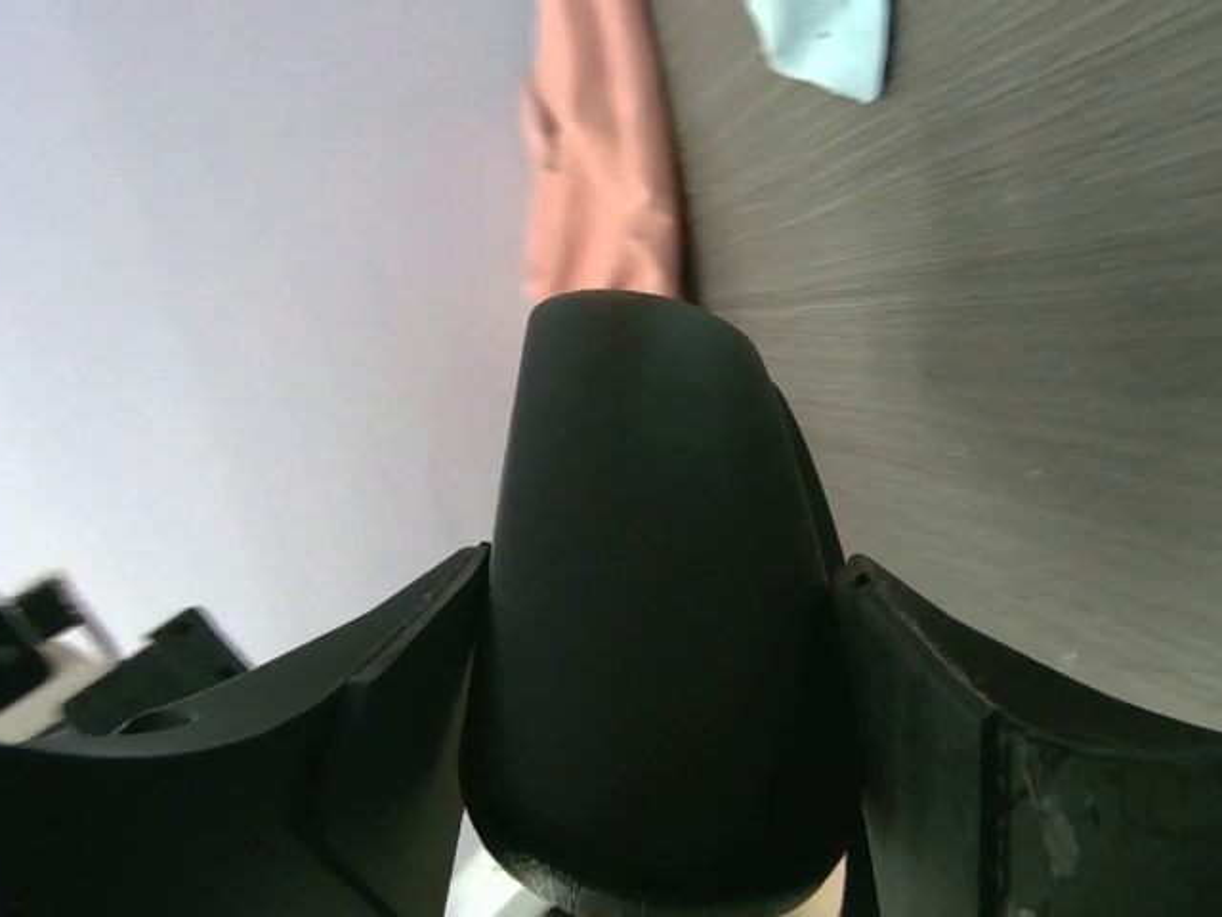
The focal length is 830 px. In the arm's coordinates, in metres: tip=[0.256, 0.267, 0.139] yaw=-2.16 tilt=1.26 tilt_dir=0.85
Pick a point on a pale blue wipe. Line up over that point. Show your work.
Pale blue wipe: at (846, 56)
Going straight down, the gripper lands at: (1212, 429)
Gap right in the image ≈ -0.165 m
Gap up in the image ≈ 0.031 m
Image right, in the arm's axes = (cos(yaw), sin(yaw)) = (cos(-2.16), sin(-2.16)) = (-0.556, -0.831)
Image up, in the arm's axes = (-sin(yaw), cos(yaw)) = (0.831, -0.556)
Move = gap right × image right + gap up × image up = -0.165 × (-0.556, -0.831) + 0.031 × (0.831, -0.556) = (0.118, 0.120) m
Goal = tip + move = (0.256, 0.267) + (0.118, 0.120) = (0.374, 0.387) m
Distance to move = √(0.118² + 0.120²) = 0.168 m
Already lined up (within 0.02 m)? 0.168 ≥ 0.02, so no
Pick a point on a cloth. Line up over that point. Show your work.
Cloth: at (606, 199)
Going straight down, the gripper lands at: (1212, 429)
Gap right in the image ≈ -0.361 m
Gap up in the image ≈ -0.102 m, ignoring height (the point only appears above the landing spot because of the viewpoint)
Image right, in the arm's axes = (cos(yaw), sin(yaw)) = (cos(-2.16), sin(-2.16)) = (-0.556, -0.831)
Image up, in the arm's axes = (-sin(yaw), cos(yaw)) = (0.831, -0.556)
Move = gap right × image right + gap up × image up = -0.361 × (-0.556, -0.831) + (-0.102) × (0.831, -0.556) = (0.116, 0.357) m
Goal = tip + move = (0.256, 0.267) + (0.116, 0.357) = (0.372, 0.624) m
Distance to move = √(0.116² + 0.357²) = 0.375 m
Already lined up (within 0.02 m)? 0.375 ≥ 0.02, so no
